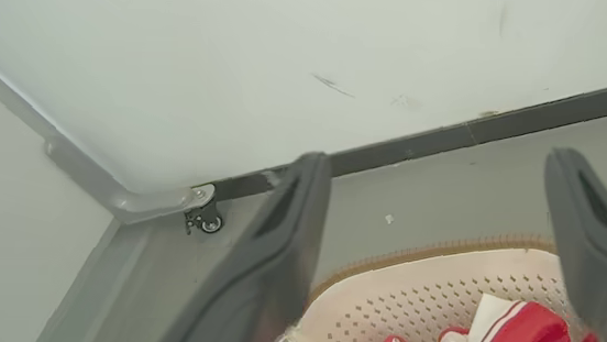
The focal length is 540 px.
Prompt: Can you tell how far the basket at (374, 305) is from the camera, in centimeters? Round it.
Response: Approximately 56 centimeters.

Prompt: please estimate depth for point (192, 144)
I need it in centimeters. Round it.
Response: The camera is 93 centimeters from point (192, 144).

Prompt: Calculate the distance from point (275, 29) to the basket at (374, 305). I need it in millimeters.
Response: roughly 373 millimeters

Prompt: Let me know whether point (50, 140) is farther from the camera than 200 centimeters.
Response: No.

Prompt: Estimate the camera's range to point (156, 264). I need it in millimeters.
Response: Approximately 1007 millimeters.

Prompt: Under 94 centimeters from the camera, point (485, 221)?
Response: Yes.

